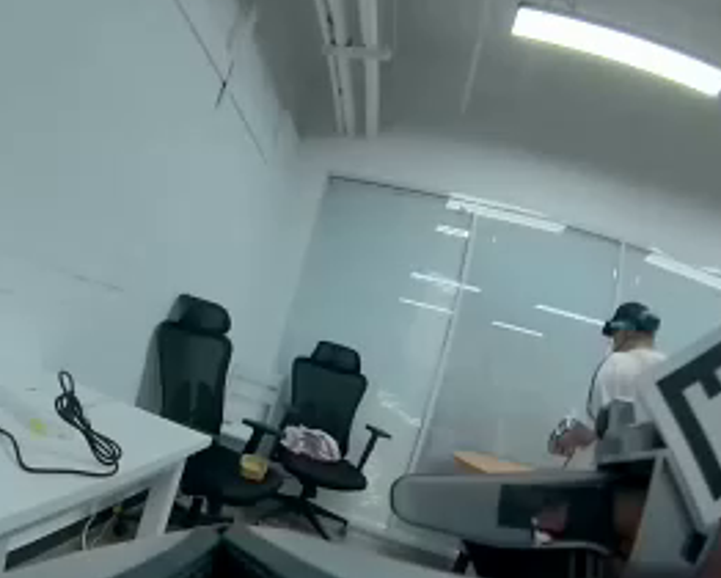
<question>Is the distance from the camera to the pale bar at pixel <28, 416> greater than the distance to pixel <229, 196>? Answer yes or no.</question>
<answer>no</answer>
